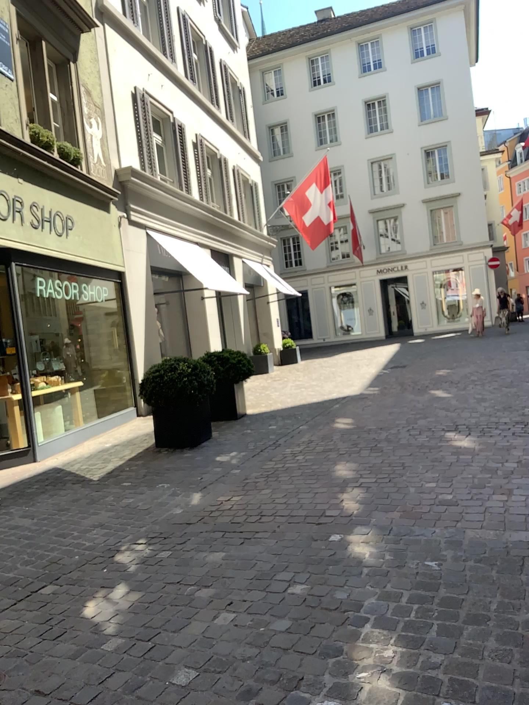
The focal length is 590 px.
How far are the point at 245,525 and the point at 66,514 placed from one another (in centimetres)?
151

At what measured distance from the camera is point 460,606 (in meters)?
2.45

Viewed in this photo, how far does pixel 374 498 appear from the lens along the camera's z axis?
3980 mm

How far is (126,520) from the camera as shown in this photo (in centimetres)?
418

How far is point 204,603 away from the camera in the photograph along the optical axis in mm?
2754

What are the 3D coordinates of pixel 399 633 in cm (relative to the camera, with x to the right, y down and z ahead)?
(52, 110, 229)

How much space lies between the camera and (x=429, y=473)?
439cm

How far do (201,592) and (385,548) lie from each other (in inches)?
39.0

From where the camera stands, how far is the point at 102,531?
400 cm

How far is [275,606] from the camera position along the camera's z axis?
2629 mm

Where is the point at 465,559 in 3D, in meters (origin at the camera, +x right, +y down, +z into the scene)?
(0.98, 1.02, 2.88)

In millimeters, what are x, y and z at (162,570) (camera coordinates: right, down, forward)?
(-563, 1200, 3227)

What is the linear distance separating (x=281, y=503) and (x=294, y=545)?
2.67ft

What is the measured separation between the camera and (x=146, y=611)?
9.03 ft

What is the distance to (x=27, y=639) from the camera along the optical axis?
8.77 ft
